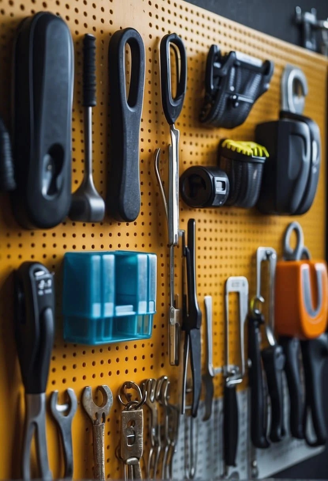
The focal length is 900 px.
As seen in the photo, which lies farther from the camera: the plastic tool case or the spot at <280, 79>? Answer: the spot at <280, 79>
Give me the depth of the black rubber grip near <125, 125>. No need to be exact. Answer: around 879 mm
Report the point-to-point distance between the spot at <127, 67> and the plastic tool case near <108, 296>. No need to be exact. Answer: around 236 mm
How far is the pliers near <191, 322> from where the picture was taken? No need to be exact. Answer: around 954 mm
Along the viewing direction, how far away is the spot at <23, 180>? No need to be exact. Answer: around 800 mm
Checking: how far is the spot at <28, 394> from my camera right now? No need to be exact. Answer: around 815 mm
